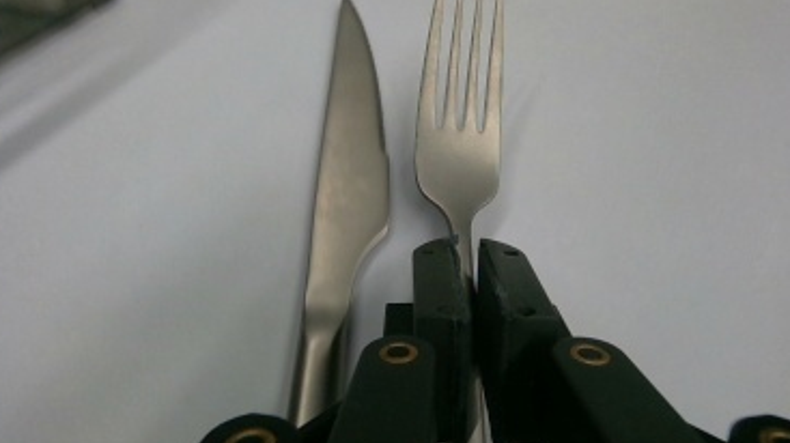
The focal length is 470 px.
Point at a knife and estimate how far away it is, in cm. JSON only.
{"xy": [351, 179], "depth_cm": 13.6}
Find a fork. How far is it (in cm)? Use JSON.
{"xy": [457, 147], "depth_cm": 12.6}
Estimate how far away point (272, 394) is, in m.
0.108
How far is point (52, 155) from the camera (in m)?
0.131
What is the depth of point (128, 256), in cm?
12.0
